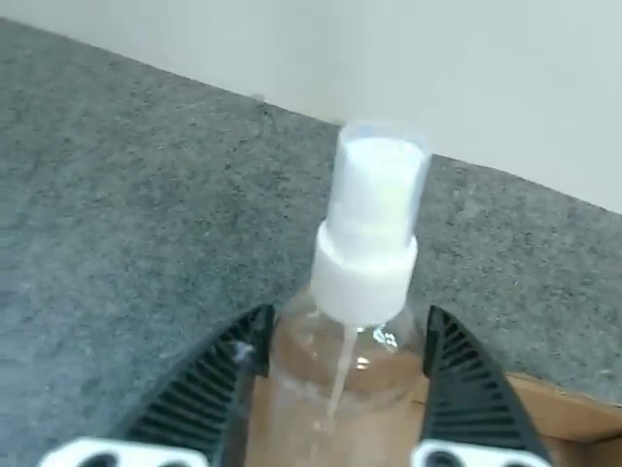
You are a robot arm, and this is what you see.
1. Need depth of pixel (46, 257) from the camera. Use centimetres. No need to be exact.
around 23 centimetres
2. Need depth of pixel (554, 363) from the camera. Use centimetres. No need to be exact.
around 21 centimetres
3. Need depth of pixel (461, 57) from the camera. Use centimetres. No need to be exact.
around 23 centimetres
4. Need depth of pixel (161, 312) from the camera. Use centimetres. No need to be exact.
around 22 centimetres
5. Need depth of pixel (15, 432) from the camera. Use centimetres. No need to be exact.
around 18 centimetres
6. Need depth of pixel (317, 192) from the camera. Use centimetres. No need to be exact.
around 27 centimetres
